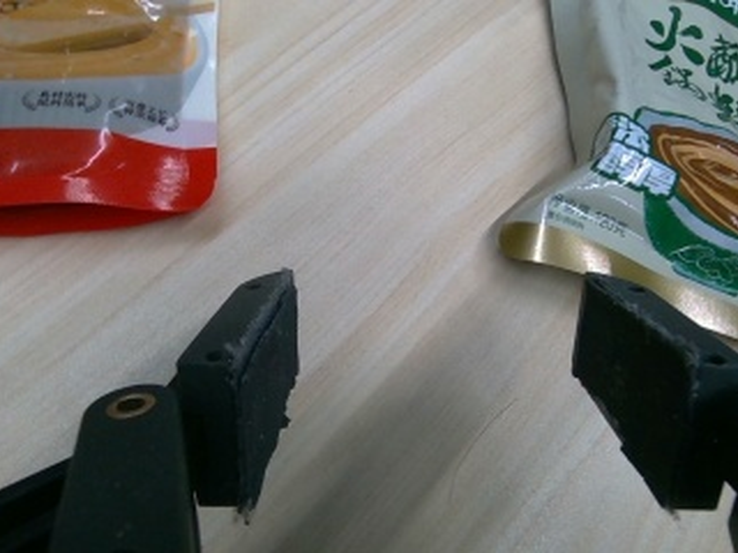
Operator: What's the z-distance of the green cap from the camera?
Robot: I don't see a green cap.
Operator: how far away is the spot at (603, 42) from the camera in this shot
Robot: About 15.5 centimetres from the camera.
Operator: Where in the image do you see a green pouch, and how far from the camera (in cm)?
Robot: (713, 173), 14.0 centimetres
